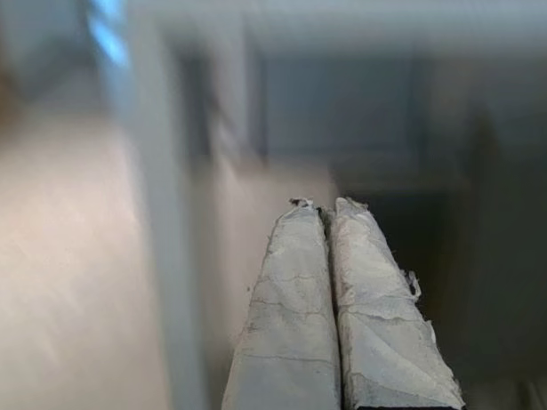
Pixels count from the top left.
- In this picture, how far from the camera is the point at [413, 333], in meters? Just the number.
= 0.095
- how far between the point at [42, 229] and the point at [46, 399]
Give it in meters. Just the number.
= 0.803
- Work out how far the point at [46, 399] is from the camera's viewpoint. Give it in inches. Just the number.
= 47.7
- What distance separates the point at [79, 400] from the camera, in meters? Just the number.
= 1.210
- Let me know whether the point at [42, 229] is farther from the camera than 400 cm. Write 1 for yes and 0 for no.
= 0
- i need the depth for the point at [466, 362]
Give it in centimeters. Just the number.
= 47.1
